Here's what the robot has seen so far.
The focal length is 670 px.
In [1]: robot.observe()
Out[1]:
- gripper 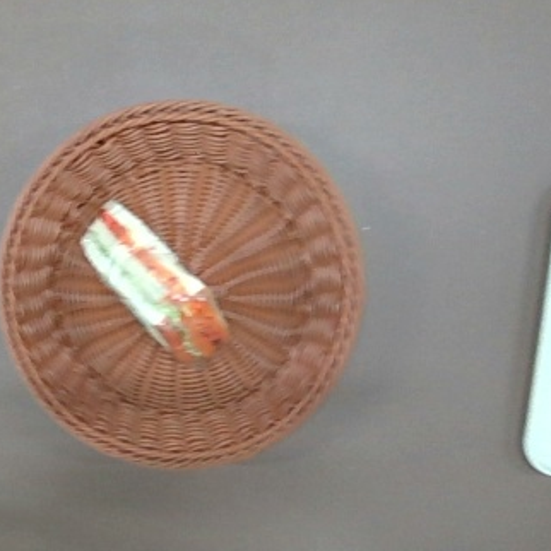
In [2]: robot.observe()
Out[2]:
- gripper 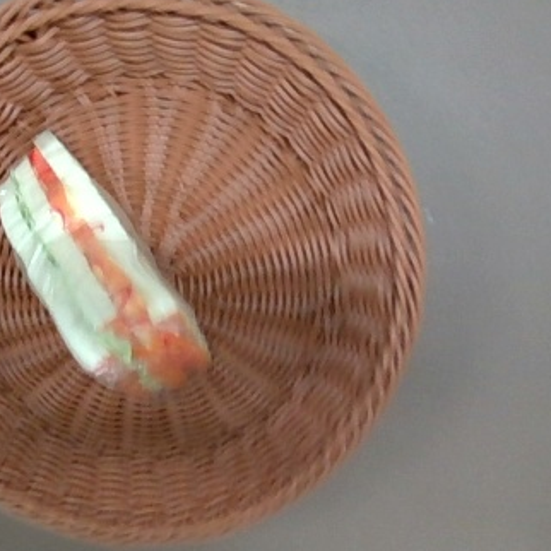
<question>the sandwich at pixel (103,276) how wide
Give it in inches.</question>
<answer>It's about 2.1 inches across.</answer>
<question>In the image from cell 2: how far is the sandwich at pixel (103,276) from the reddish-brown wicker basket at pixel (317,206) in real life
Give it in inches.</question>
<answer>It's about 5.5 inches.</answer>
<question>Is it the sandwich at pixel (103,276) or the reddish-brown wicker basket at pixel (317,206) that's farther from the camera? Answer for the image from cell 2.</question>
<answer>My answer is the reddish-brown wicker basket.</answer>
